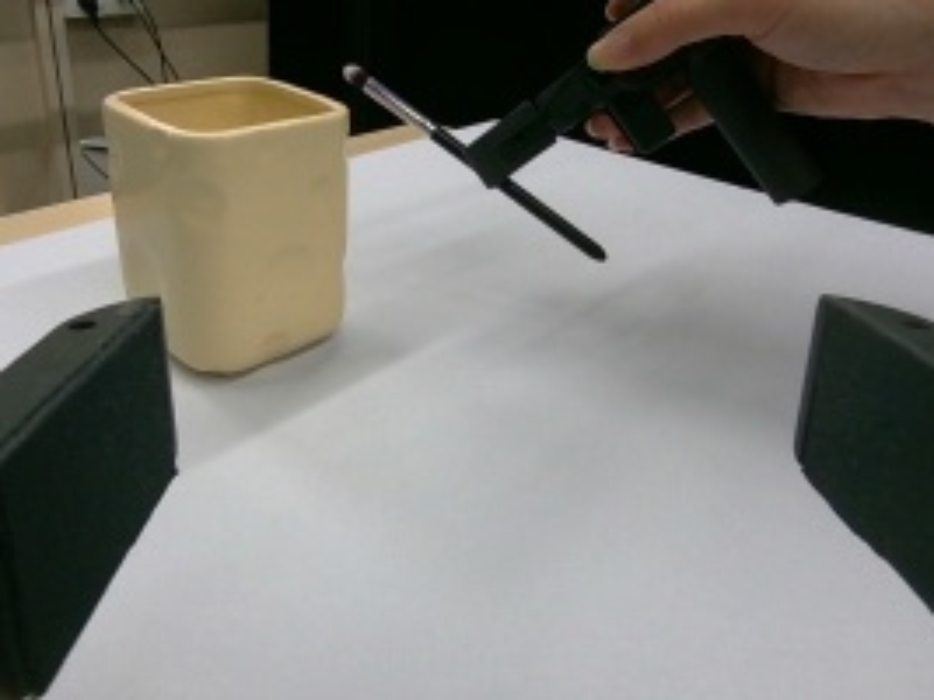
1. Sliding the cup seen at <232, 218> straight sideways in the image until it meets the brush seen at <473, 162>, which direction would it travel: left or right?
right
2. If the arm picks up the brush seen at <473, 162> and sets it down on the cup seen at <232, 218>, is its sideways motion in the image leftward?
yes
